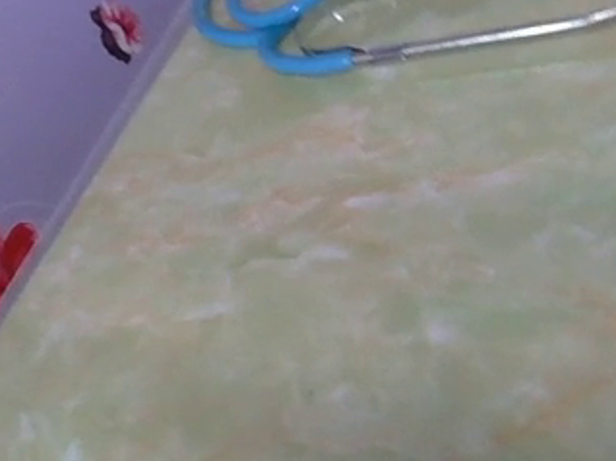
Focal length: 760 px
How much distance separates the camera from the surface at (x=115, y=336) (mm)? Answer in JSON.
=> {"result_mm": 289}
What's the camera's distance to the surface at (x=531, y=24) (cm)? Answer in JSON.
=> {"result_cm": 31.0}
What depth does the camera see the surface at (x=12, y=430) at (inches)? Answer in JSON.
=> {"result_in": 10.9}
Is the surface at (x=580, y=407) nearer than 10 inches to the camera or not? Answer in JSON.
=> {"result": true}
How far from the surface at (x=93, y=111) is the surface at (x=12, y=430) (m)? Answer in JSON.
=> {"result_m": 0.237}
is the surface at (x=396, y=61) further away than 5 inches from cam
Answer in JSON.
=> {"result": true}
